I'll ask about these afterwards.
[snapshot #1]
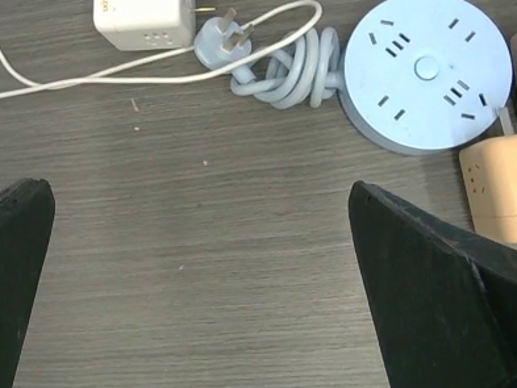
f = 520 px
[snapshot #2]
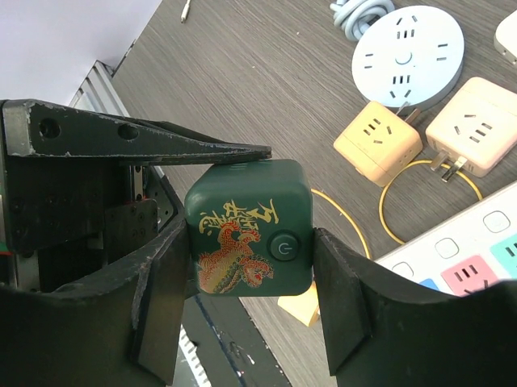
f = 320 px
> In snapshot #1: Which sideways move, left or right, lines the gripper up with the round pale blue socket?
right
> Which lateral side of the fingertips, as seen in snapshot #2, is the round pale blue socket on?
right
